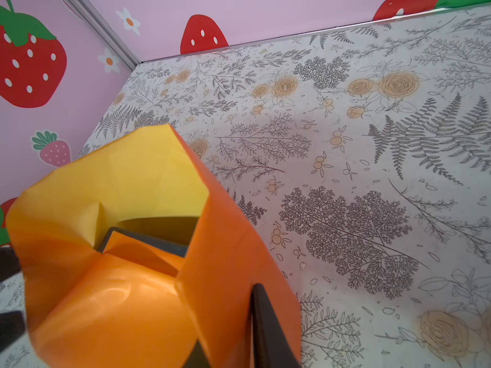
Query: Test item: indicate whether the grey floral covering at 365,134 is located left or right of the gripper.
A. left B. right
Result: B
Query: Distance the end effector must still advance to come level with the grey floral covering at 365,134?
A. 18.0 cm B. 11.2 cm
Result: A
